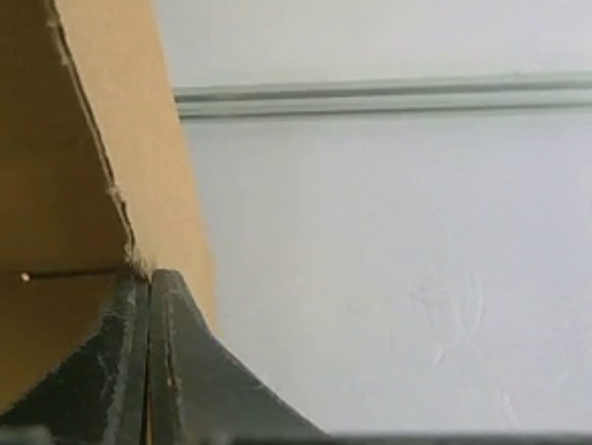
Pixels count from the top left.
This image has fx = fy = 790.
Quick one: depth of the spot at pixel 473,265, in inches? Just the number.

29.8

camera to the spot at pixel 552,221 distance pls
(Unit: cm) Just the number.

77.1

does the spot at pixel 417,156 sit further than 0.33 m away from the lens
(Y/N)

Y

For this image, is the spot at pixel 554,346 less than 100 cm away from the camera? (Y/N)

Y

